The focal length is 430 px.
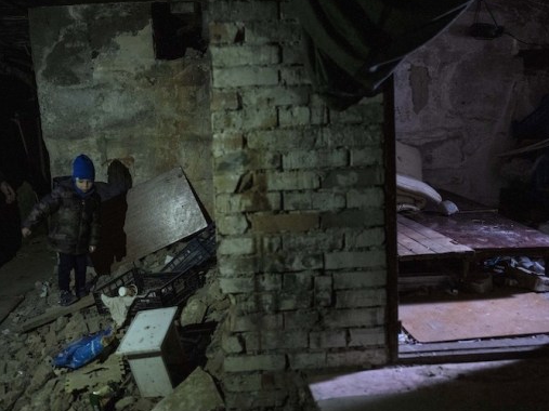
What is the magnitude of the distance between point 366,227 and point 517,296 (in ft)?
7.74

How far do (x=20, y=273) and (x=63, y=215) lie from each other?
2.03 m

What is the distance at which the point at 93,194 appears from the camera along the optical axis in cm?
477

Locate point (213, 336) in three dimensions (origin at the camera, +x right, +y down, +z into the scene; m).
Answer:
(-0.51, 1.08, 3.60)

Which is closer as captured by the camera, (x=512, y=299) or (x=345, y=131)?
(x=345, y=131)

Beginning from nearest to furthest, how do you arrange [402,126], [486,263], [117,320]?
[117,320], [486,263], [402,126]

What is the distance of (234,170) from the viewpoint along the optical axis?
235 cm

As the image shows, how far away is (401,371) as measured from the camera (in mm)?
2590

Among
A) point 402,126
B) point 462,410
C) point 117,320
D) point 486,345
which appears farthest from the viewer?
point 402,126

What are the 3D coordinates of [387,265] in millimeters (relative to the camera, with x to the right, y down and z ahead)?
(625, 335, 2520)

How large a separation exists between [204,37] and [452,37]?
4187mm

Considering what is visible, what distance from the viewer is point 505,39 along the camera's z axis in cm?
695

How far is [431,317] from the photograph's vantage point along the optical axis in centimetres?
364

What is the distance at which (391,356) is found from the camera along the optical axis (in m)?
2.62

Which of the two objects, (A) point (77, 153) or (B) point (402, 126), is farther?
(B) point (402, 126)

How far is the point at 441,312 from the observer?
3.74 metres

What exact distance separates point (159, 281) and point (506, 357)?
2.98 metres

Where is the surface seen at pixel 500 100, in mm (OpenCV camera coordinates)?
(3523, -1665, 7088)

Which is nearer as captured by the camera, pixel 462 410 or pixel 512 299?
pixel 462 410

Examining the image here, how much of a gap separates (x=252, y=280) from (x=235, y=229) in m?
0.31

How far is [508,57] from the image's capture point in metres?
7.00

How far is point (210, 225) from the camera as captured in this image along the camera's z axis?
4853 millimetres

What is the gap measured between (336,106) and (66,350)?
3.06 metres
